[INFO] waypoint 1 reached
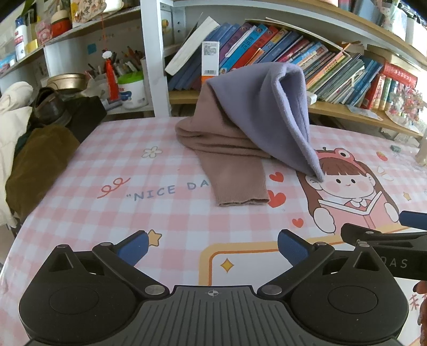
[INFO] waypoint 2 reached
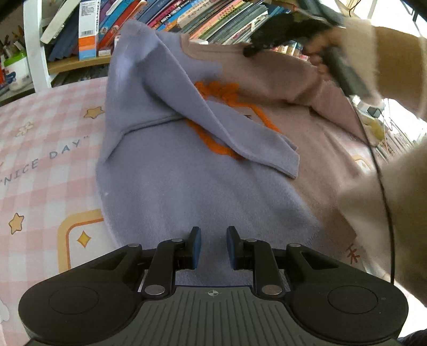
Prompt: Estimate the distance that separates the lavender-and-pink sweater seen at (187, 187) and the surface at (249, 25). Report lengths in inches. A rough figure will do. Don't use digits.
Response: twenty inches

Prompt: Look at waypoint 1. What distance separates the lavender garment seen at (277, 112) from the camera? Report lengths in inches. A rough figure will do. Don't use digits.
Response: eleven inches

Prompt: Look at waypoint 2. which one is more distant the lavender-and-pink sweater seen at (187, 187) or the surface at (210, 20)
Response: the surface at (210, 20)

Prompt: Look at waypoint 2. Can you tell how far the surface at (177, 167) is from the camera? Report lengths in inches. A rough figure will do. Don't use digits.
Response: eight inches

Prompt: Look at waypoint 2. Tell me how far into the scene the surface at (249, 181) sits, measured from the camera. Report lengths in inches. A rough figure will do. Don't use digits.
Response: eight inches

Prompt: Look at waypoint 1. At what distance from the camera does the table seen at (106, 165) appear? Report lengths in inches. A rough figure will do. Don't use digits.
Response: thirteen inches

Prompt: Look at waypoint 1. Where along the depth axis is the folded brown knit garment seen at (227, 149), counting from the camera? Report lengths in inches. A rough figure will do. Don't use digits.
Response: thirteen inches

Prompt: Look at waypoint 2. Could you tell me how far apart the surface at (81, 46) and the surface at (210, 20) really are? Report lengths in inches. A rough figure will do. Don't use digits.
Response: thirteen inches

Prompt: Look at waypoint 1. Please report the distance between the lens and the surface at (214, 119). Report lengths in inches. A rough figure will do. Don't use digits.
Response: twelve inches

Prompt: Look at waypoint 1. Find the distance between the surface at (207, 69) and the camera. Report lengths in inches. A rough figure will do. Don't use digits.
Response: sixteen inches

